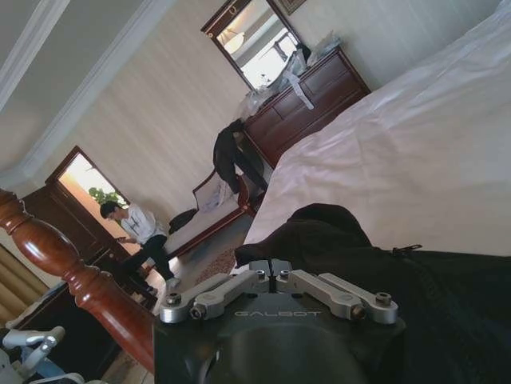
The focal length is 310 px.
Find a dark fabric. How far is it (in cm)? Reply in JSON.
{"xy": [184, 218], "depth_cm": 411.0}
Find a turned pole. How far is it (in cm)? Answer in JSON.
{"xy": [128, 322], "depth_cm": 70.7}
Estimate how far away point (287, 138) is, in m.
3.084
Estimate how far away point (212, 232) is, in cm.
343.4
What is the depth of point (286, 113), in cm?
298.3
